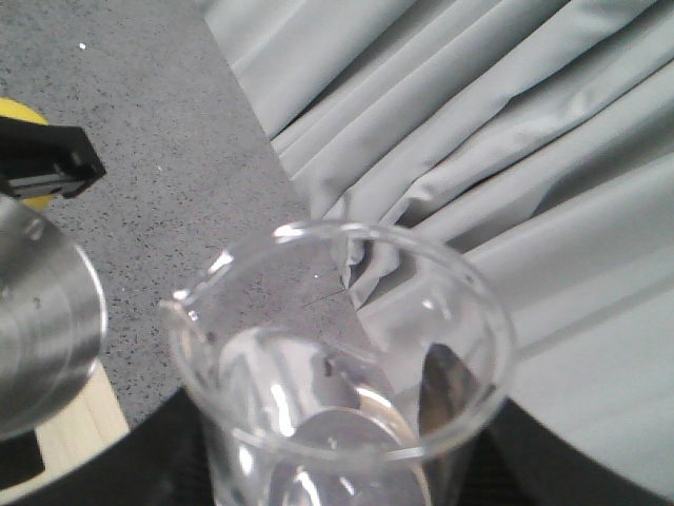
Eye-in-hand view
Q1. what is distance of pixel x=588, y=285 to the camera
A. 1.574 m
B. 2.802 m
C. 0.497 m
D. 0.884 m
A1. C

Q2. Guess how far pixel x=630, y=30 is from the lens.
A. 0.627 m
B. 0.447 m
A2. B

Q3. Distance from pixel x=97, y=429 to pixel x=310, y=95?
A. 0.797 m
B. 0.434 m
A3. B

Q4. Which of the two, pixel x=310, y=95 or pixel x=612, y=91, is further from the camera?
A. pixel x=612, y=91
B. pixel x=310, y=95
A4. B

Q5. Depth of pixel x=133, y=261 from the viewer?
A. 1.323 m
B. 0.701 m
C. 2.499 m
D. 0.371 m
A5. D

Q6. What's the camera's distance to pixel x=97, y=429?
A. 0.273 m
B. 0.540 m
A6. A

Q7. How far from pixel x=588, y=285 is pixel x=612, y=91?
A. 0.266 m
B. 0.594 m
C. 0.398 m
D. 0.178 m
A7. D

